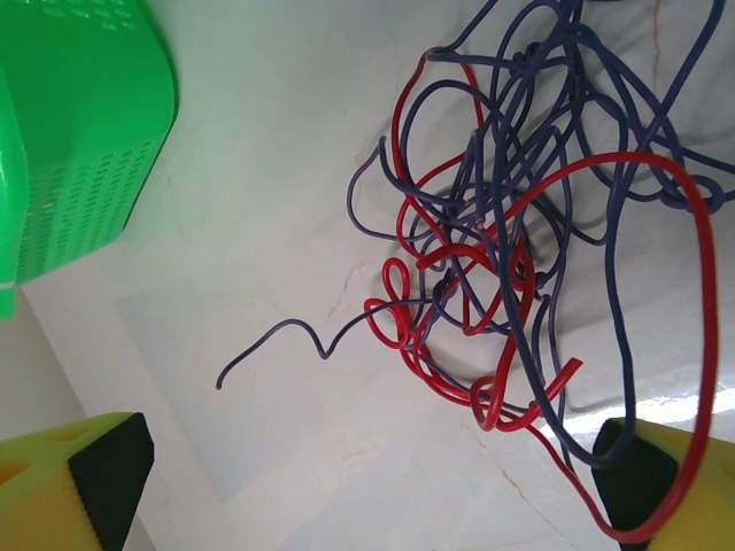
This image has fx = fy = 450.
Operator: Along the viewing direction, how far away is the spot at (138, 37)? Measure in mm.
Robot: 226 mm
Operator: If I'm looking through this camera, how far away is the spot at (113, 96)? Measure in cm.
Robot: 21.3 cm
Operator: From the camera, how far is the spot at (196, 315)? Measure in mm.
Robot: 323 mm
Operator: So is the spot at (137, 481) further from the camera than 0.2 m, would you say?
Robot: No
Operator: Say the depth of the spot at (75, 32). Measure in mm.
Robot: 197 mm
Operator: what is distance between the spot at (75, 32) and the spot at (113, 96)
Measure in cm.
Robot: 2.8 cm
